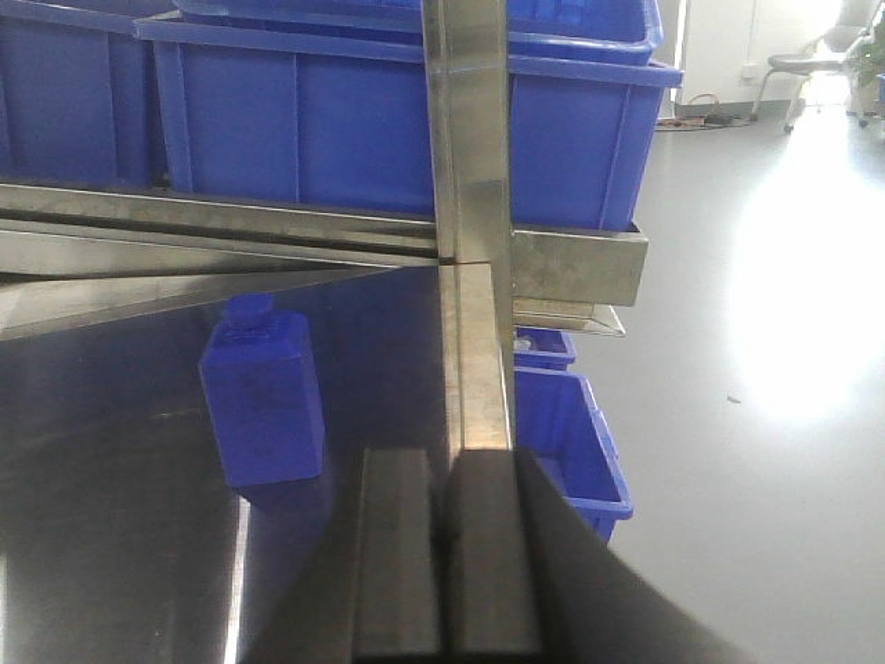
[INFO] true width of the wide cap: 2 cm
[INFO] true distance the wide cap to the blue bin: 99 cm
